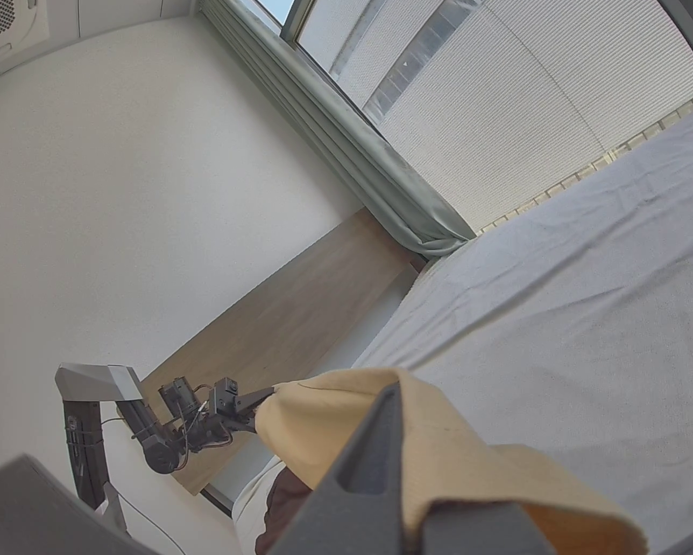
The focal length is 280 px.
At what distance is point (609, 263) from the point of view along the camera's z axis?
1.256ft

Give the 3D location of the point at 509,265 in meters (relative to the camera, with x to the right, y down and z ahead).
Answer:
(0.479, -0.025, 0.734)

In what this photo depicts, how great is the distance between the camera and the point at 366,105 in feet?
4.32

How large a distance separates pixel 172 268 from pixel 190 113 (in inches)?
34.30

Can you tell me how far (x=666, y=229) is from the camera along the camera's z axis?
286 mm

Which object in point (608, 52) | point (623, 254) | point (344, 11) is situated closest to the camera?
point (623, 254)

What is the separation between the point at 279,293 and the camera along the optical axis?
118.0cm

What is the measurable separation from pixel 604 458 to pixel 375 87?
1.56 m

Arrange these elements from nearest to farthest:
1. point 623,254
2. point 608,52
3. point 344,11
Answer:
point 623,254
point 608,52
point 344,11

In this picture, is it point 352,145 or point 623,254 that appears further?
point 352,145

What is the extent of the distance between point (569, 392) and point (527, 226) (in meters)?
0.74

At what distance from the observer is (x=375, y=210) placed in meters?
1.43

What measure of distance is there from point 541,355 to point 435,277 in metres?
0.84

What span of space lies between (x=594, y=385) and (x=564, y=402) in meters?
0.05

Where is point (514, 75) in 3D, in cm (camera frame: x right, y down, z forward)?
(62.8, -78.4, 77.8)

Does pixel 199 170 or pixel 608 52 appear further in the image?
pixel 199 170

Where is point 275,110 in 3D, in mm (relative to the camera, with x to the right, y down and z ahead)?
(-481, -1001, 1549)

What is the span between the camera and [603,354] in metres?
0.28

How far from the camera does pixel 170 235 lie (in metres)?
1.12

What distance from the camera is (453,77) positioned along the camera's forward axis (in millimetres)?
946

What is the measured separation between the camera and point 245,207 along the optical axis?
1.30m

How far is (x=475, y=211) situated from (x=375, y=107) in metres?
0.76

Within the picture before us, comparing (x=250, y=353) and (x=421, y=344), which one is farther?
(x=250, y=353)
